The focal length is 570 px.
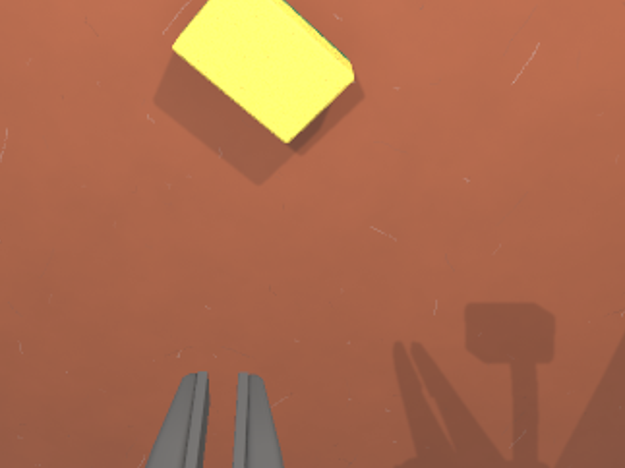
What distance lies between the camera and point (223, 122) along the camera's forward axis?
0.42 meters

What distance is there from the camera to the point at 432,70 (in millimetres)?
401

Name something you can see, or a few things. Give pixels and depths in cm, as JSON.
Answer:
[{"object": "sponge", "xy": [264, 55], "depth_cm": 35.4}]

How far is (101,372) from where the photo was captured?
1.873 feet

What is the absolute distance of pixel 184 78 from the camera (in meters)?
0.40

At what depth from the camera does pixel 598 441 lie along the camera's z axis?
631 mm

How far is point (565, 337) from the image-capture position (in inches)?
21.65

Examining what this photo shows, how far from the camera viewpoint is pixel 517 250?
1.619ft

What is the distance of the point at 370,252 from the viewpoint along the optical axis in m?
0.49
